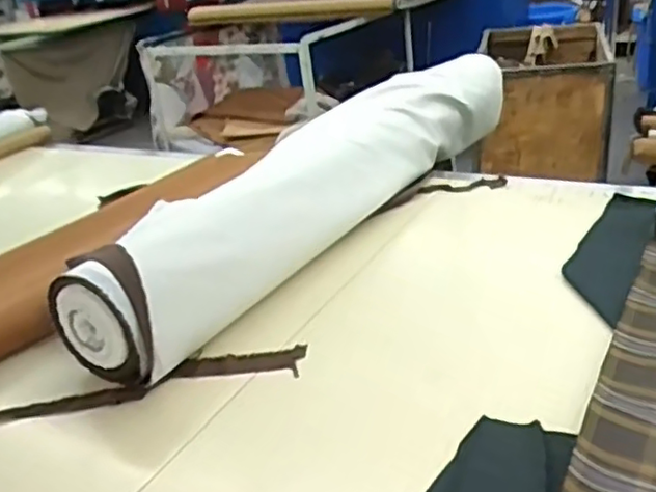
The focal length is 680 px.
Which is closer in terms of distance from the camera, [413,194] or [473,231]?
[473,231]

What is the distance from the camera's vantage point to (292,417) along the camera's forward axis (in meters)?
0.921

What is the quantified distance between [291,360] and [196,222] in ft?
0.896

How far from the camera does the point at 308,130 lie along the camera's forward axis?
1349mm

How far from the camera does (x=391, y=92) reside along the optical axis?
6.123 ft

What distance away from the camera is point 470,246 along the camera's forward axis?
4.226 feet

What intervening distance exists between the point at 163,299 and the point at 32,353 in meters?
0.332

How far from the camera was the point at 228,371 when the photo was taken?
1.056m

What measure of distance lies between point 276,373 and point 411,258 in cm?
37.6

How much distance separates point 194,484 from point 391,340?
0.385m

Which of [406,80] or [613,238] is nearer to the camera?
[613,238]

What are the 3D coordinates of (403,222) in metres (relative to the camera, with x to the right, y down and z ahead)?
(0.162, -0.050, 1.457)

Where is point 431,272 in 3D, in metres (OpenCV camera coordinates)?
(0.184, 0.047, 1.212)

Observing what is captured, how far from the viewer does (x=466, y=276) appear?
46.57 inches

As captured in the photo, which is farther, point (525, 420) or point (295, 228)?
point (295, 228)

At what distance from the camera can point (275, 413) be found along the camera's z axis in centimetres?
93.2

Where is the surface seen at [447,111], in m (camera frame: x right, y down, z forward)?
(0.331, -0.371, 1.875)

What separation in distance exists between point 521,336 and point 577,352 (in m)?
0.086

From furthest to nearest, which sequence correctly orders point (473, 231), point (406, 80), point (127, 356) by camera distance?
point (406, 80) > point (473, 231) > point (127, 356)

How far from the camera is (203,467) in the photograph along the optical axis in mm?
856

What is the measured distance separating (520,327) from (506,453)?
265mm

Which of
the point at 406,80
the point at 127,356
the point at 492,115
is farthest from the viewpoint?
the point at 492,115

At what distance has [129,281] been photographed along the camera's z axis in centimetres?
101.7
